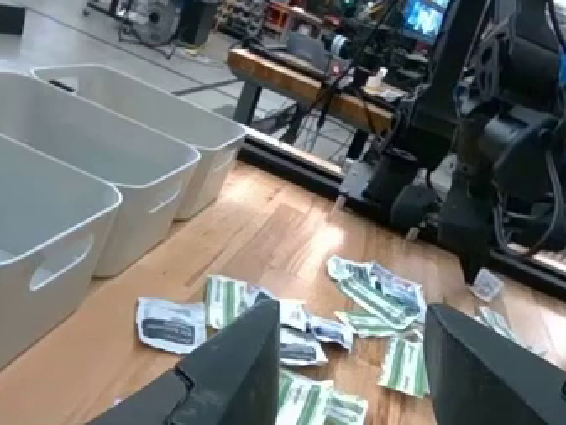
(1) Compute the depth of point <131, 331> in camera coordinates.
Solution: 0.366 m.
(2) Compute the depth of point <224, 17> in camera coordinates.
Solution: 3.783 m.
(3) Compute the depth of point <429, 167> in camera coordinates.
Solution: 0.711 m.
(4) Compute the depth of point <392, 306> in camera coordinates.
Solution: 0.513 m.
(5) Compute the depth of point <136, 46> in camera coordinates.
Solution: 3.806 m.
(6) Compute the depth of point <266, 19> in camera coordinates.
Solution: 3.533 m.
